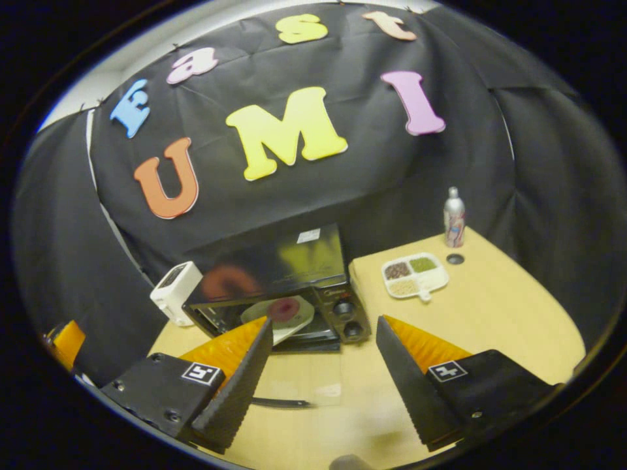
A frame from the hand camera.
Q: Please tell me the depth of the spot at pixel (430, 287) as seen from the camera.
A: 41.4 cm
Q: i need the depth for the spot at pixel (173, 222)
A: 70.5 cm
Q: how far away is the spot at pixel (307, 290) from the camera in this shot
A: 29.1 cm
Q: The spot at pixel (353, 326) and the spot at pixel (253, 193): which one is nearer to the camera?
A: the spot at pixel (353, 326)
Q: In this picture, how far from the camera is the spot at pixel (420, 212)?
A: 67.8 cm
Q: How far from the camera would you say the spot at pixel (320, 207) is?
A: 69.6 cm
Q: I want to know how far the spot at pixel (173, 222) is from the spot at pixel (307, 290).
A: 71.5 cm
